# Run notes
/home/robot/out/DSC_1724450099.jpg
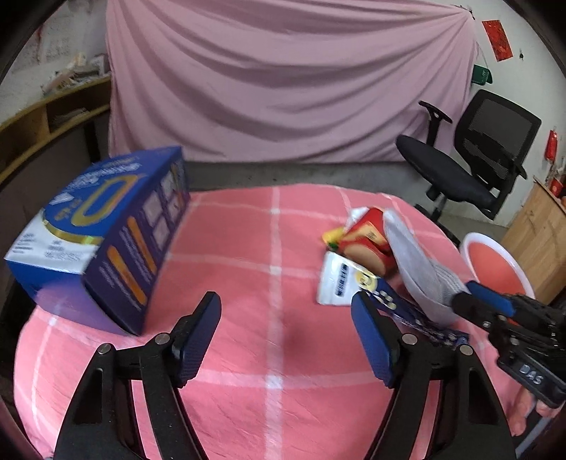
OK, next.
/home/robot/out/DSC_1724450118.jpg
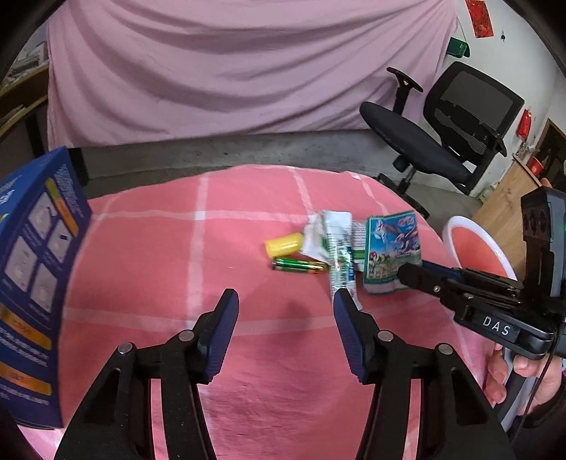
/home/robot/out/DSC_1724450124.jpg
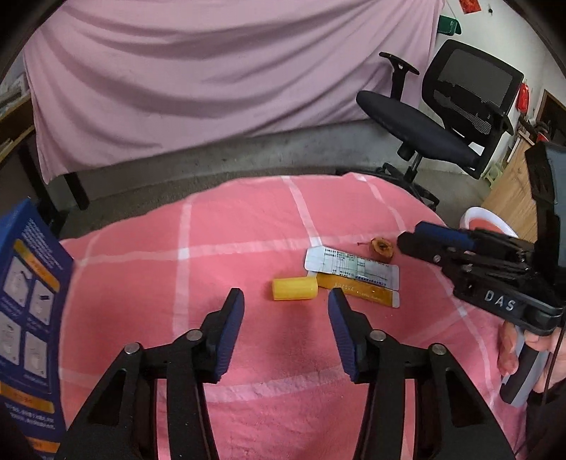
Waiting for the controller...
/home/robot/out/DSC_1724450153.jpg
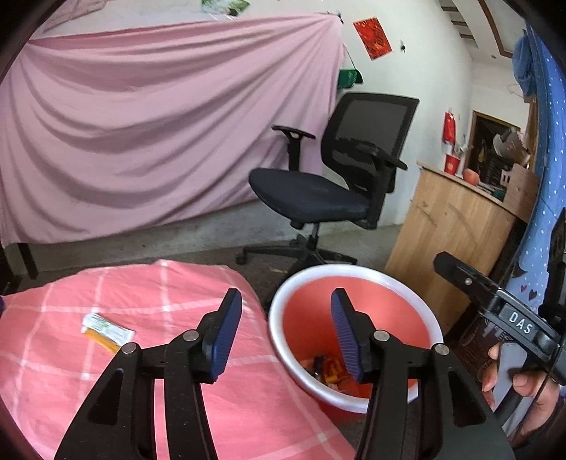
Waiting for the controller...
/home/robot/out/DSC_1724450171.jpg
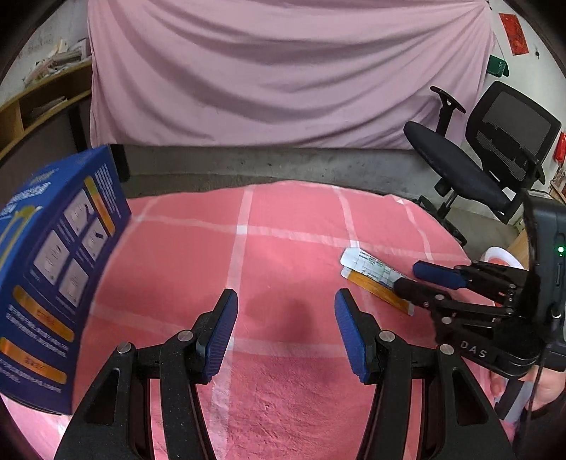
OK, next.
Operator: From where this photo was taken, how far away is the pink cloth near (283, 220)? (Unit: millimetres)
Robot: Depth: 202 mm.
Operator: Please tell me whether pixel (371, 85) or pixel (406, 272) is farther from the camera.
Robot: Pixel (371, 85) is the more distant one.
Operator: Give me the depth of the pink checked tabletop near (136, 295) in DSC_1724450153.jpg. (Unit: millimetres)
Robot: That's 234 mm.
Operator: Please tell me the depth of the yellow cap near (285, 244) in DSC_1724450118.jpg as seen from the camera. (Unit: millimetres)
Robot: The yellow cap near (285, 244) in DSC_1724450118.jpg sits about 168 mm away.
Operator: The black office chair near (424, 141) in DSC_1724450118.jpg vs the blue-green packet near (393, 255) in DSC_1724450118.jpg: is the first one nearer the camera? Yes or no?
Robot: No
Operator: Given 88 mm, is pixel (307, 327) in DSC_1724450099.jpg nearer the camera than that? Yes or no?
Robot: No
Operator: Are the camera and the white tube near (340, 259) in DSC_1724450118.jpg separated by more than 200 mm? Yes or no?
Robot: No
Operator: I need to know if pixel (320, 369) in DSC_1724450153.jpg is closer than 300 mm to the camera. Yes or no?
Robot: No
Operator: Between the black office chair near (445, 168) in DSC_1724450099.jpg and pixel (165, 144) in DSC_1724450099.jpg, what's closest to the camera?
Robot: Pretty sure it's the black office chair near (445, 168) in DSC_1724450099.jpg.
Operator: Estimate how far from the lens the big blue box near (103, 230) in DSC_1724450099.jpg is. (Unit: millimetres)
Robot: Approximately 94 mm.
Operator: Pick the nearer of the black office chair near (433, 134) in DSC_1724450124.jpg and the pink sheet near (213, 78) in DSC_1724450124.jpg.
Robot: It's the black office chair.
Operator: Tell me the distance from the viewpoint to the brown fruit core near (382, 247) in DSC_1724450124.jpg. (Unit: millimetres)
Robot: It's roughly 179 mm from the lens.
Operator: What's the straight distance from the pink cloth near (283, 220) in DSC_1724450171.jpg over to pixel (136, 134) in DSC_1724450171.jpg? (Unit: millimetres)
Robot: I get 916 mm.
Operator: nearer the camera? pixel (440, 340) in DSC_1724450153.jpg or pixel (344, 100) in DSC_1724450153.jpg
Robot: The nearer one is pixel (440, 340) in DSC_1724450153.jpg.
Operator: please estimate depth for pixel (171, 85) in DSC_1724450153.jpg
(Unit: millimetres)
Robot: I'd say 649 mm.
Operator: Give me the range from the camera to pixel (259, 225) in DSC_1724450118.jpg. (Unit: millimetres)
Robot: That's 188 mm.
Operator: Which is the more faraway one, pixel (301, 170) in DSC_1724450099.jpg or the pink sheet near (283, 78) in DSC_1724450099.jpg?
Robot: Pixel (301, 170) in DSC_1724450099.jpg sits farther back.
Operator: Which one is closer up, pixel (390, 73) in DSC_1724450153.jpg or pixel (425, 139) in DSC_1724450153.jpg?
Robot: Pixel (390, 73) in DSC_1724450153.jpg is nearer the lens.
